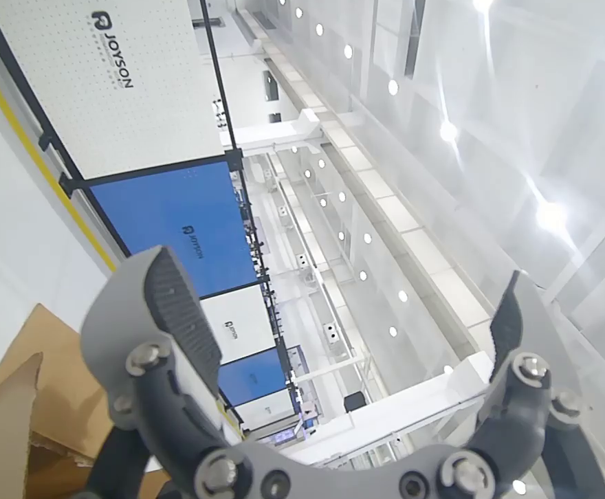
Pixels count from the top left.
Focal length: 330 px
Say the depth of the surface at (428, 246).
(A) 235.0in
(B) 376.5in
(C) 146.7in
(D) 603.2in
(A) 235.0in
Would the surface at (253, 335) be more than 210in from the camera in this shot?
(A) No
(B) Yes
(A) No
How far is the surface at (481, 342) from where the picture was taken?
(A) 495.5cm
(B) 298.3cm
(A) 495.5cm
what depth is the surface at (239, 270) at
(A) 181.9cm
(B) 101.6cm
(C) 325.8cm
(C) 325.8cm
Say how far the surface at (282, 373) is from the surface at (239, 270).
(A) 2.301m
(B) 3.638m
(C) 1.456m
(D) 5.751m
(A) 2.301m
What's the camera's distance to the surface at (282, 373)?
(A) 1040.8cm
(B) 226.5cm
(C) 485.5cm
(C) 485.5cm
